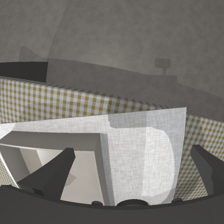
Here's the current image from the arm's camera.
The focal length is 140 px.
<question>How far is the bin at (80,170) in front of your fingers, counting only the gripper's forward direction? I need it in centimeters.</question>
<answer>Approximately 10.7 centimeters.</answer>
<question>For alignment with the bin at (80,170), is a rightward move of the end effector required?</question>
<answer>No.</answer>
